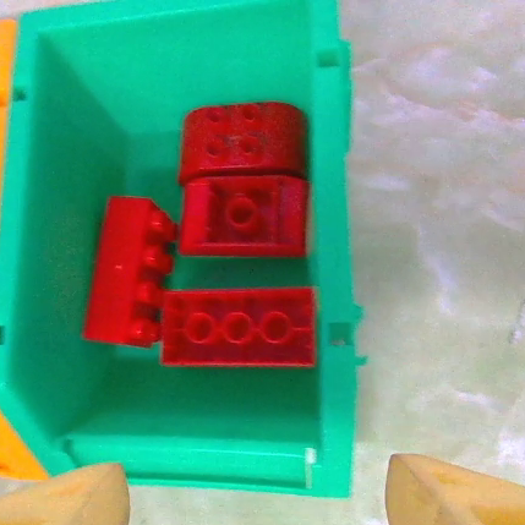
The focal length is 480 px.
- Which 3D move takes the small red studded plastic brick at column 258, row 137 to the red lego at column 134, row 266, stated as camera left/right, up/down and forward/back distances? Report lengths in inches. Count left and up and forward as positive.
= (2.1, -2.3, -0.5)
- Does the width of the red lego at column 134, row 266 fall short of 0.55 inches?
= No
